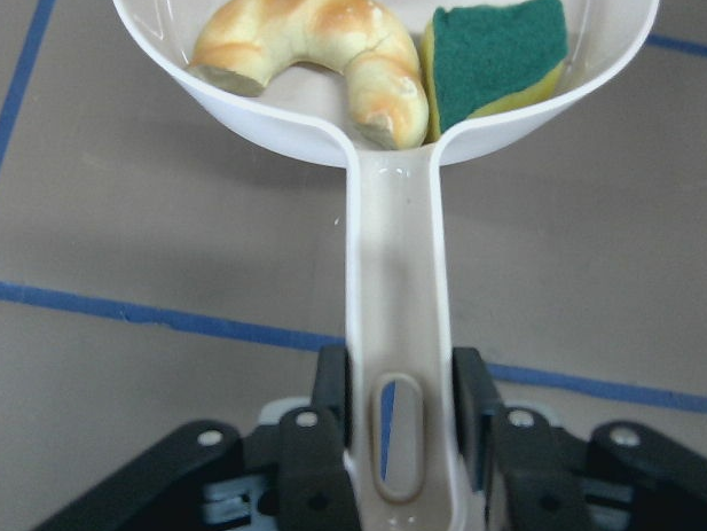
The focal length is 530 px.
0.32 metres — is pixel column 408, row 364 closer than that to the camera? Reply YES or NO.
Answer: YES
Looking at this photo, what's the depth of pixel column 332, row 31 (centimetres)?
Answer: Its depth is about 23.4 centimetres.
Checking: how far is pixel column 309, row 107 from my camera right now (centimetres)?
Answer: It's about 24.9 centimetres away.
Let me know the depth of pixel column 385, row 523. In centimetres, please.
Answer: Roughly 14.4 centimetres from the viewpoint.
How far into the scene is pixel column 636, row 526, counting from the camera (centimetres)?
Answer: That's 10.1 centimetres.
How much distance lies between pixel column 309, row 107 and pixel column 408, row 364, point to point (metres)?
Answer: I get 0.144 metres.
